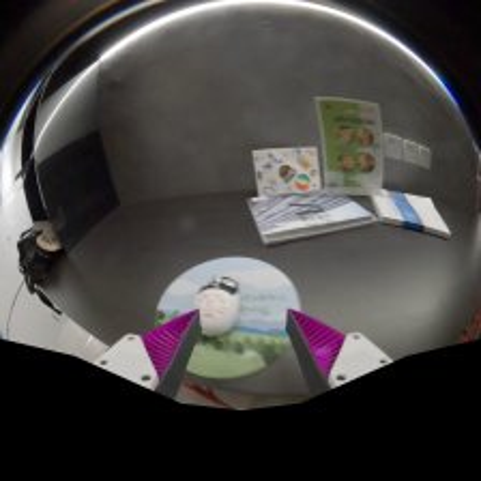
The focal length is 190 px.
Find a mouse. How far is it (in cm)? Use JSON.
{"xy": [220, 308], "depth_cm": 22.4}
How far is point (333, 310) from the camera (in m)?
0.232
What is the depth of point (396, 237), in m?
0.333
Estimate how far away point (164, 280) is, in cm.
33.4
